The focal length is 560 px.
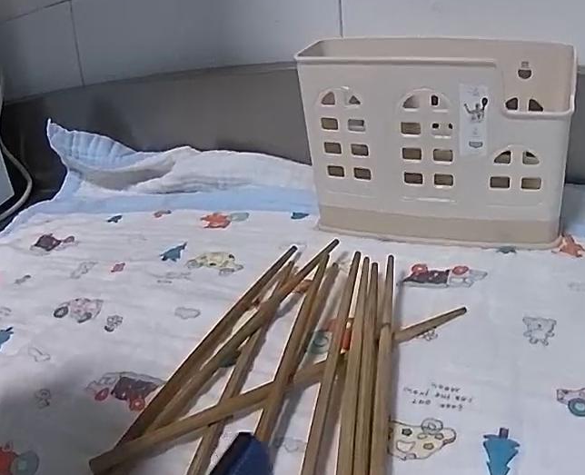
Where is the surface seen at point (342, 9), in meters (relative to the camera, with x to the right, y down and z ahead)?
(0.034, -0.206, 0.480)

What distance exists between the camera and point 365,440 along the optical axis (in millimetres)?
255

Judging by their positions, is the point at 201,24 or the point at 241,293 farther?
the point at 201,24

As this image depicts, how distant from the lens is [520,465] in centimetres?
22.8

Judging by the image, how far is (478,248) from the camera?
1.296ft

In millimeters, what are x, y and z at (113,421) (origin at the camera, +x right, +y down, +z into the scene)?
(-111, 102, 306)

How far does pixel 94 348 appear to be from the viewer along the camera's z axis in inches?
14.57

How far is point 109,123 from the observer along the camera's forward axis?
2.015 feet

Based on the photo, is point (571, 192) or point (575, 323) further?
point (571, 192)

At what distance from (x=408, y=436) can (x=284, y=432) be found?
0.211ft

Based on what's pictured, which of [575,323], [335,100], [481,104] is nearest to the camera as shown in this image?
[575,323]

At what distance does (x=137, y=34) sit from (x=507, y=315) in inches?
18.87

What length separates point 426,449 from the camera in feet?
0.816

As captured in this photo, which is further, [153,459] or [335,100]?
[335,100]

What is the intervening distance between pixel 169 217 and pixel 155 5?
224mm

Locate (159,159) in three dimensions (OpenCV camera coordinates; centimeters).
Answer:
(-14.2, -8.1, 57.5)

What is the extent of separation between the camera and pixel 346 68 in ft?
1.210

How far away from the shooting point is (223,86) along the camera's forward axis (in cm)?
53.2

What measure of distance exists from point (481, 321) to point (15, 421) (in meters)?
0.307

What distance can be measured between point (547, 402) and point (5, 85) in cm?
74.5

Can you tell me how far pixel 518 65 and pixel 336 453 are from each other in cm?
29.6

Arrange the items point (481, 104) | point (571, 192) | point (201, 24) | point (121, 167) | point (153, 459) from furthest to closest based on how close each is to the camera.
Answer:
point (121, 167), point (201, 24), point (571, 192), point (481, 104), point (153, 459)

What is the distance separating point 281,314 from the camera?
36.6 centimetres
